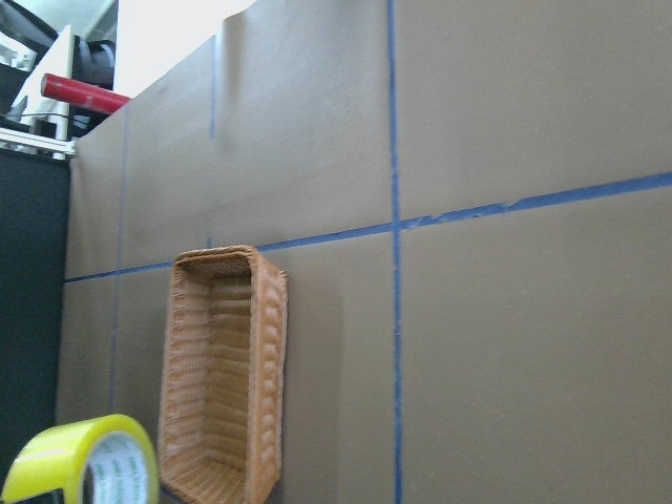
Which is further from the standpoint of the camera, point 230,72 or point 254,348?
point 230,72

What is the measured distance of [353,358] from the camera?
1.712 feet

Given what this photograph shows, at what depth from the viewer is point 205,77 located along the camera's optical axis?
2.549 ft

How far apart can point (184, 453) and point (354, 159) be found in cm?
44.1

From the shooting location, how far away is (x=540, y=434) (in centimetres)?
38.7

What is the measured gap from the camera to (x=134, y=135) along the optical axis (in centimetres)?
92.9

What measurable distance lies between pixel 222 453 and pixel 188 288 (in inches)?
8.79

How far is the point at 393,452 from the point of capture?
18.78 inches

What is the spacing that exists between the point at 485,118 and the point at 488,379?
234 mm

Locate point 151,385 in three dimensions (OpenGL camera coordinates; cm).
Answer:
(-30.6, -22.4, -80.2)

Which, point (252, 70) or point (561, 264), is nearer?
point (561, 264)

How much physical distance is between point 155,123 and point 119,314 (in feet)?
1.18

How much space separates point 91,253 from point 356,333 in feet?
2.41

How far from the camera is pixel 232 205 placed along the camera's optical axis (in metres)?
0.70

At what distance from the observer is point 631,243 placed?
1.172 feet

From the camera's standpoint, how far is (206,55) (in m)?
0.78

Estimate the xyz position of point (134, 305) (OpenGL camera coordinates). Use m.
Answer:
(-0.362, -0.098, -0.868)

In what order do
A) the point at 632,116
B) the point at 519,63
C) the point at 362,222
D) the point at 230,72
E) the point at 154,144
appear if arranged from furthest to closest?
the point at 154,144, the point at 230,72, the point at 362,222, the point at 519,63, the point at 632,116

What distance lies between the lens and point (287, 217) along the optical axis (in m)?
0.61

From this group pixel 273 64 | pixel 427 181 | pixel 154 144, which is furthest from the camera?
pixel 154 144

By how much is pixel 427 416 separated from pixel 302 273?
223 mm

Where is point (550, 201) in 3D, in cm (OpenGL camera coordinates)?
(17.6, 4.1, -39.9)

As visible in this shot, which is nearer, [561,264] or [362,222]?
[561,264]
